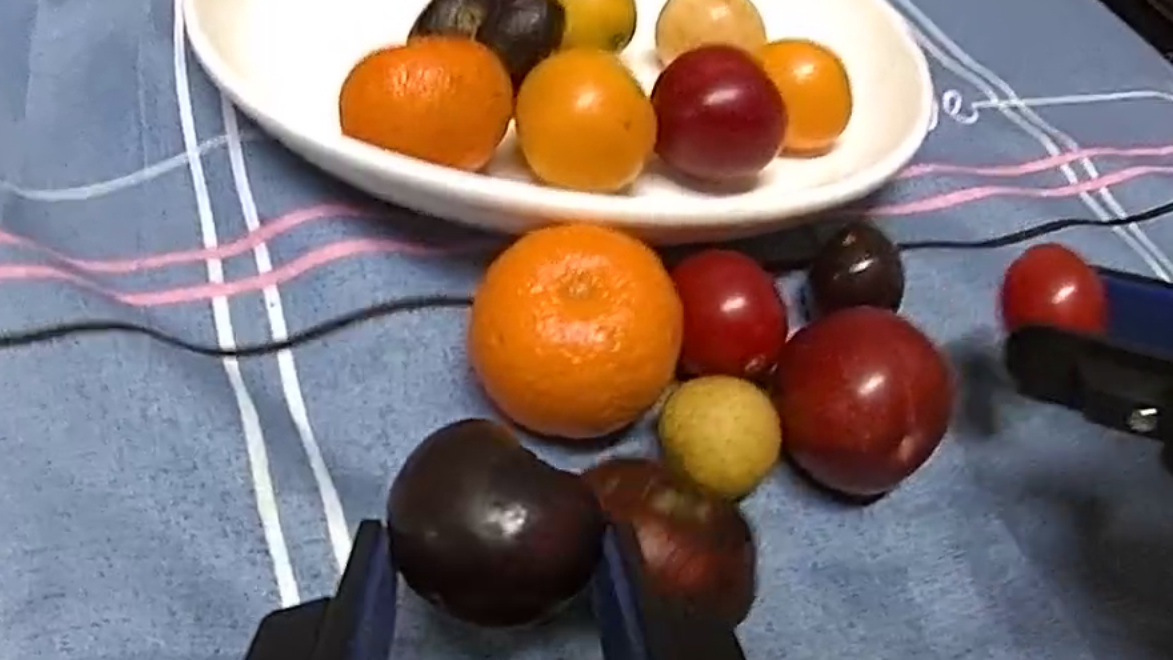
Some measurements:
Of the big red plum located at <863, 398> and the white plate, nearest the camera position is the big red plum.
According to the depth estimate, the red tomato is 17.7 cm from the camera.
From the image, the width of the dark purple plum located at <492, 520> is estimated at 3.1 cm.
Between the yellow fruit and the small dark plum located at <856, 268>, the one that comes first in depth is the yellow fruit.
